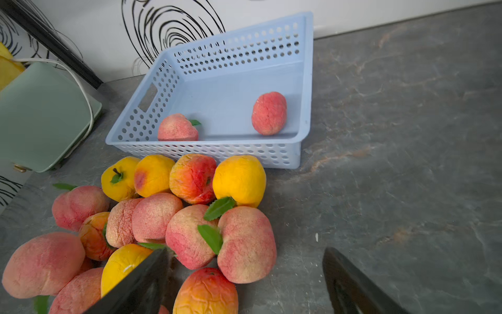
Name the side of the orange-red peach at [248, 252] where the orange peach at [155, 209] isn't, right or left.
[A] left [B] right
B
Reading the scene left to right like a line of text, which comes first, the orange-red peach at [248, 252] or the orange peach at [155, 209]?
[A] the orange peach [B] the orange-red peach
A
